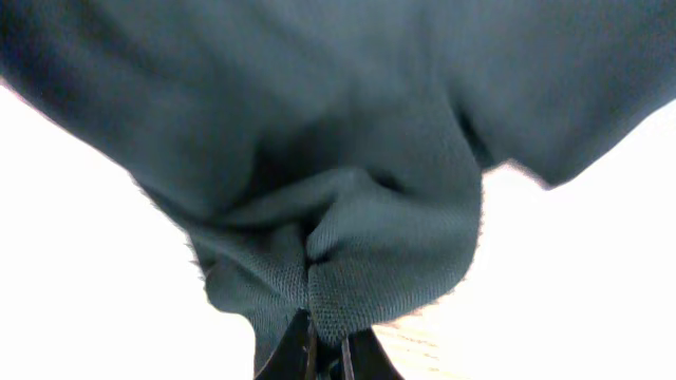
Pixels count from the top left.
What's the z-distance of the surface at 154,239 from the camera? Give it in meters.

0.176 m

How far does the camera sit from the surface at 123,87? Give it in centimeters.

14.8 cm

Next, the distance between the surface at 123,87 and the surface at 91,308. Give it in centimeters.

12.9 cm

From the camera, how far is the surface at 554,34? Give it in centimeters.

12.8 cm

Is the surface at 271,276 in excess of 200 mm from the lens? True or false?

false

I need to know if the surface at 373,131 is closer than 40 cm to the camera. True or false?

true

